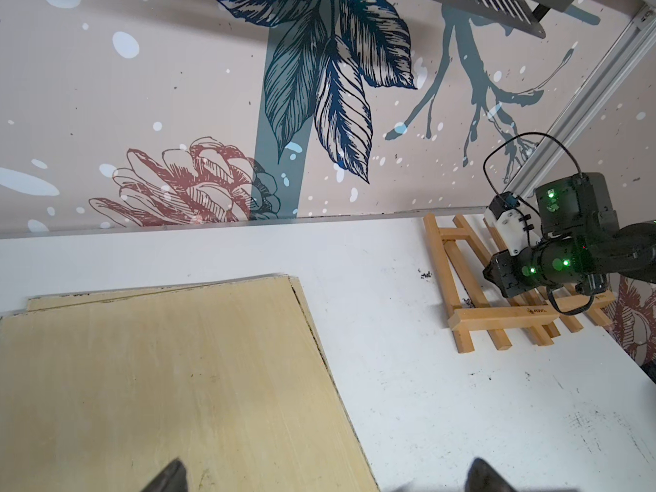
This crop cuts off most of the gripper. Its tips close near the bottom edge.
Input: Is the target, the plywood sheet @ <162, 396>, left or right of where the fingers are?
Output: left
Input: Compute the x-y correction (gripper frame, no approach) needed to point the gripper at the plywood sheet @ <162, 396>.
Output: left by 154 millimetres and down by 140 millimetres
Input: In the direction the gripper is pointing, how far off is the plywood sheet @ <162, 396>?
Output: 172 millimetres
